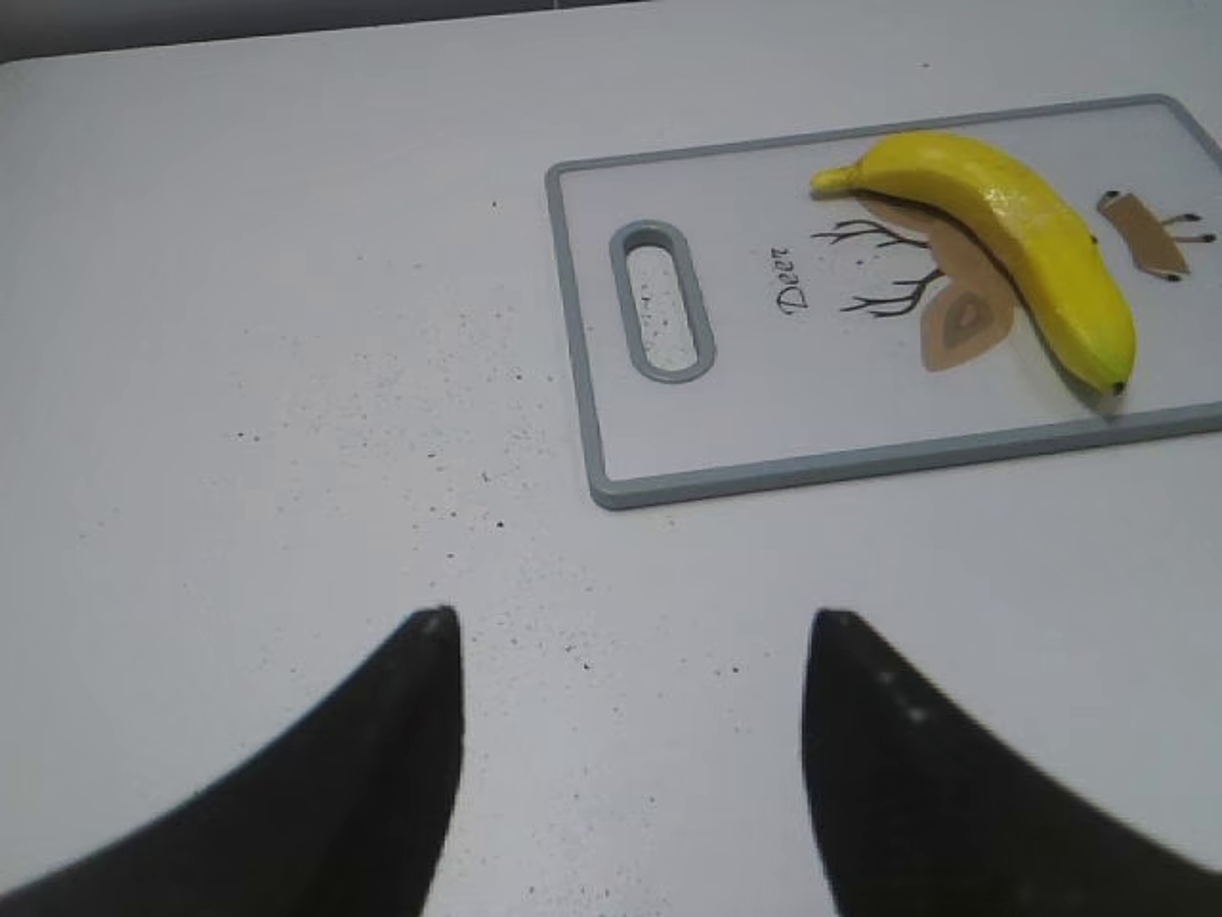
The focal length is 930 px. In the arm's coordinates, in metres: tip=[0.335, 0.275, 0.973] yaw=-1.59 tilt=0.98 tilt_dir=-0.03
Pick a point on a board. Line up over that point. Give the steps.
Board: at (583, 384)
Where the gripper would land: below the picture
Offset right in the picture ≈ -0.014 m
Offset up in the picture ≈ 0.226 m
Picture right, in the arm's axes = (cos(yaw), sin(yaw)) = (cos(-1.59), sin(-1.59)) = (-0.019, -1.000)
Picture up, in the arm's axes = (-sin(yaw), cos(yaw)) = (1.000, -0.019)
Move = offset right · picture right + offset up · picture up = -0.014 · (-0.019, -1.000) + 0.226 · (1.000, -0.019) = (0.226, 0.010) m
Goal = tip + move = (0.335, 0.275) + (0.226, 0.010) = (0.561, 0.285) m
Length of the move = √(0.226² + 0.010²) = 0.226 m
Lined up before moving (within 0.02 m)? 0.226 ≥ 0.02, so no
